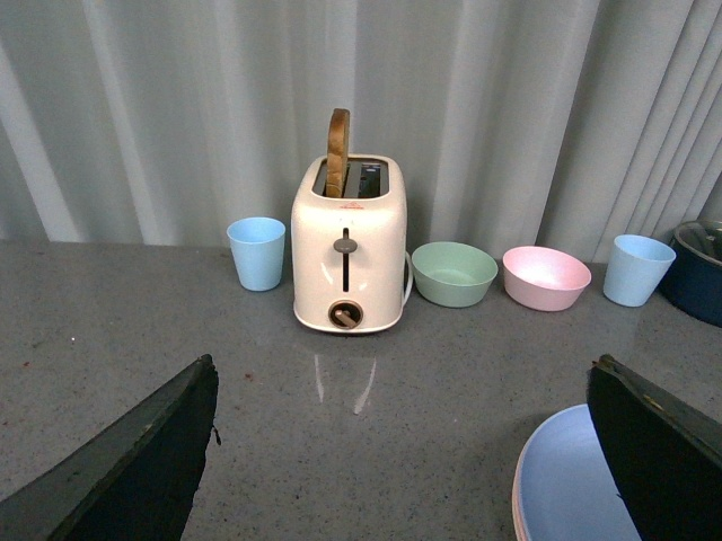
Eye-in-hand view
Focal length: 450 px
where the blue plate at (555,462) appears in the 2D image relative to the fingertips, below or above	below
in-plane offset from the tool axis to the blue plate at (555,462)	15.9cm to the right, 26.0cm down
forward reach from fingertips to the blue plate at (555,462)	17.5cm
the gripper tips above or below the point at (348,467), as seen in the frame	above
